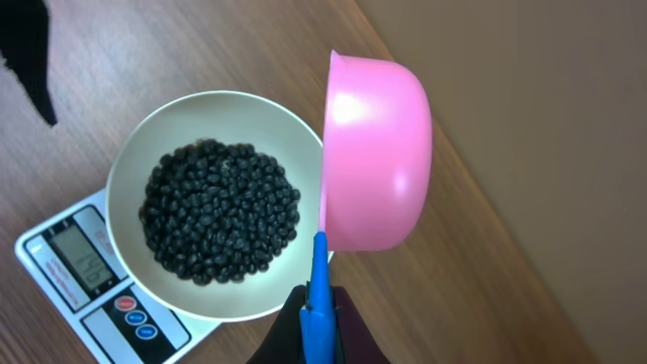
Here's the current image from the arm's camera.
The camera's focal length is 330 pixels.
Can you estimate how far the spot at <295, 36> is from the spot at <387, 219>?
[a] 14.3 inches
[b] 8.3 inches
[a]
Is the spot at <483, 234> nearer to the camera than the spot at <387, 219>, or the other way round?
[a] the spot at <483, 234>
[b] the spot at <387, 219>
[b]
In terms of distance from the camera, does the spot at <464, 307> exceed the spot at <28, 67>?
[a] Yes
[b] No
[a]
